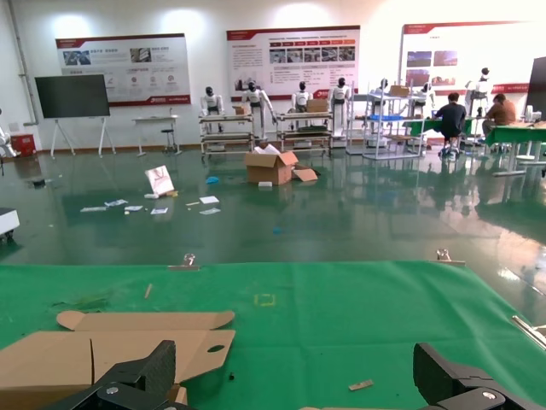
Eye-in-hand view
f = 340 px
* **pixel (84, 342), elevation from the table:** 1.8 cm.
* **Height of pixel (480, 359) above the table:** 0.0 cm.
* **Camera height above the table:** 35.4 cm.
